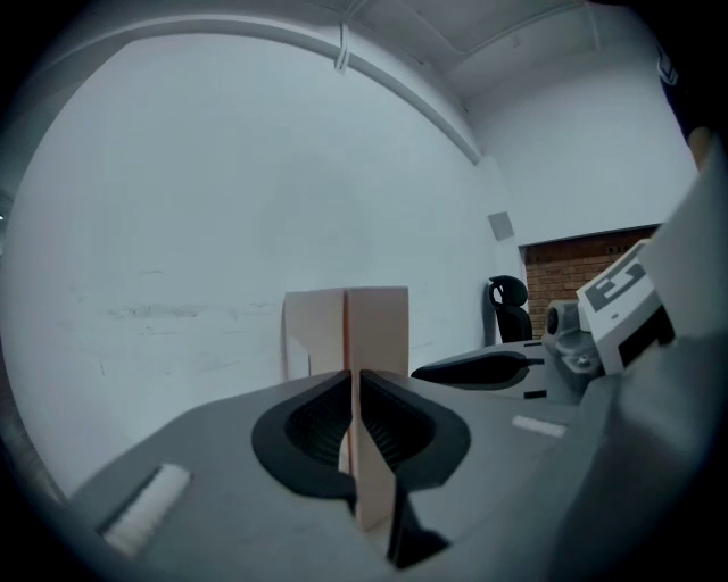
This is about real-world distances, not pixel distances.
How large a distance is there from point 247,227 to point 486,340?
1.241 metres

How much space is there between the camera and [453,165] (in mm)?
811

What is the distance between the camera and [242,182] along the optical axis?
277 mm

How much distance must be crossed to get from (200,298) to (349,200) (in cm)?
39.3

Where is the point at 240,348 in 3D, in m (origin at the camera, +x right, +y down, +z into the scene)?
(-0.222, 0.113, 0.271)

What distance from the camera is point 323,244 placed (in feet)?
1.218

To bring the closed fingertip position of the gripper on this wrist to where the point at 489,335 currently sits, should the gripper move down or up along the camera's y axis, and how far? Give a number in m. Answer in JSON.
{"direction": "down", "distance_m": 0.259}

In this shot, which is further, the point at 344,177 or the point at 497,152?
the point at 497,152

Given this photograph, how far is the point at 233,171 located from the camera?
0.868 ft

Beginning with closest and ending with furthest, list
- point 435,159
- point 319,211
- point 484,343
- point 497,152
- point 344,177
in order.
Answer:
point 319,211
point 344,177
point 435,159
point 484,343
point 497,152

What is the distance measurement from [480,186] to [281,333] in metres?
1.599

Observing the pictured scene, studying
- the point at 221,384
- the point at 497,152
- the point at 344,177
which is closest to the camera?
the point at 221,384

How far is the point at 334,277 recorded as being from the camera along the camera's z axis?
383 mm

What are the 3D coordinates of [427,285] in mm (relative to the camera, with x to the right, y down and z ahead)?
(229, -6, 568)

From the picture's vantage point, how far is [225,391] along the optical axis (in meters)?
0.246

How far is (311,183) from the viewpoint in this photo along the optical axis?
358mm

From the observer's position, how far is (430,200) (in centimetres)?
62.1

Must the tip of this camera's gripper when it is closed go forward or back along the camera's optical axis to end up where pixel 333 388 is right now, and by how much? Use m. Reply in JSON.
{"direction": "back", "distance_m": 0.019}

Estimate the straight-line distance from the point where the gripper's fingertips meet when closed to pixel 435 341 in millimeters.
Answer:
563

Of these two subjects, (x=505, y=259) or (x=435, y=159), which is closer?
(x=435, y=159)

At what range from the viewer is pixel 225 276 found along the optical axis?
0.866 feet

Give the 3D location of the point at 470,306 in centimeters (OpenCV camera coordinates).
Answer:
(54.1, 9.3, 76.1)

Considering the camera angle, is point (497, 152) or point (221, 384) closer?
point (221, 384)

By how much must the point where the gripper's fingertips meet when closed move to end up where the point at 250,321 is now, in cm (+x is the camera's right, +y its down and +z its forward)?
(-21.2, 0.9, 17.5)

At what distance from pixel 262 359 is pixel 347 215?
375 mm

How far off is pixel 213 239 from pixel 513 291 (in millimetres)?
1090

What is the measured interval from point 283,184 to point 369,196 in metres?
0.231
